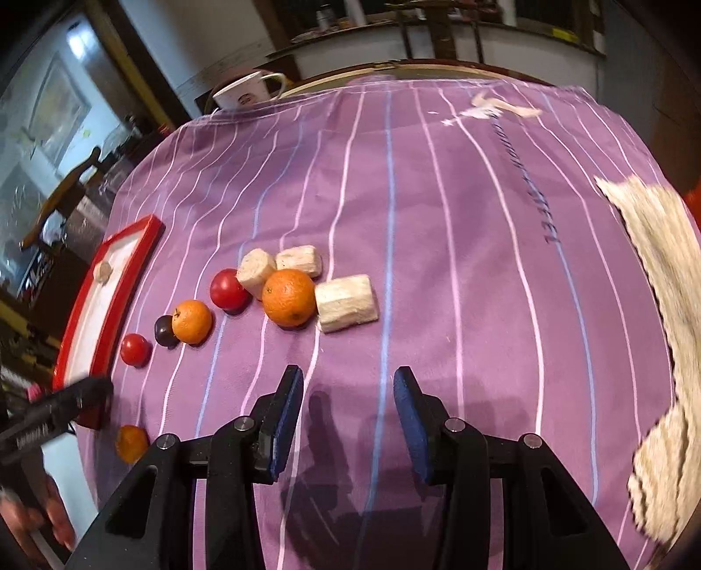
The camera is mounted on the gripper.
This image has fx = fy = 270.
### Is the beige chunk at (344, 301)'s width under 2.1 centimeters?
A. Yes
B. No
B

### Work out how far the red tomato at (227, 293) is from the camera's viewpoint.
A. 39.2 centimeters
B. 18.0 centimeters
B

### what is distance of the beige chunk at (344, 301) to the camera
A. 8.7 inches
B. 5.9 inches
B

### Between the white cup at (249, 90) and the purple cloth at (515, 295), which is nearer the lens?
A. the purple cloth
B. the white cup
A

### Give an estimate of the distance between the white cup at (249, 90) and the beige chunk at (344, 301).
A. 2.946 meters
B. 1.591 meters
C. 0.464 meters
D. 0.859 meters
C

